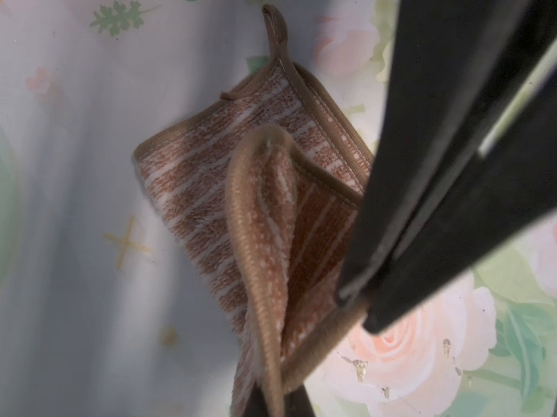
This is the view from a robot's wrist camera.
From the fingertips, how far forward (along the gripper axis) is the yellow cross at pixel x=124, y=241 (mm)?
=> 84 millimetres.
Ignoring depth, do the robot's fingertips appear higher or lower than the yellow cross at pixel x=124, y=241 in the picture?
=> Lower.
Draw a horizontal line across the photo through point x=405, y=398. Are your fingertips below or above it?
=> Above.
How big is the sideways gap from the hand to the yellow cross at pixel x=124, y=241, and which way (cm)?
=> 9.8 centimetres to the left.
